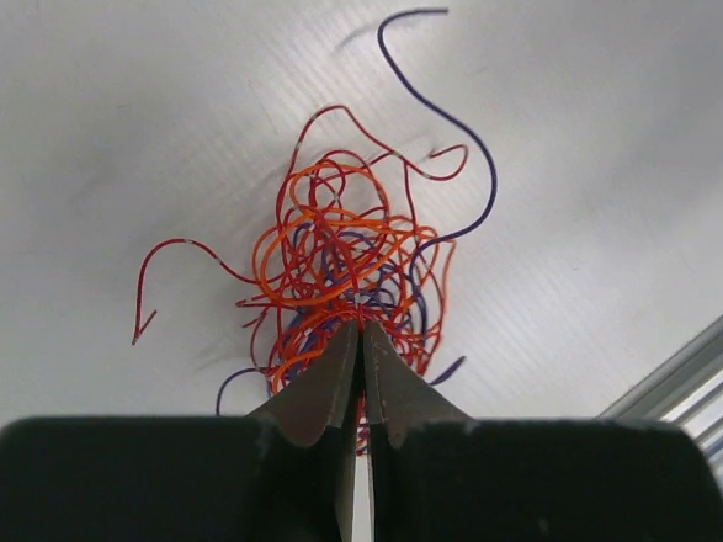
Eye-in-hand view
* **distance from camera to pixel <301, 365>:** 22.8 cm
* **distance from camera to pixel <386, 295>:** 23.9 cm
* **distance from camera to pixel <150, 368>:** 23.2 cm
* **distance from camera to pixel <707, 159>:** 26.1 cm
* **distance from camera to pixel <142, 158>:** 19.9 cm
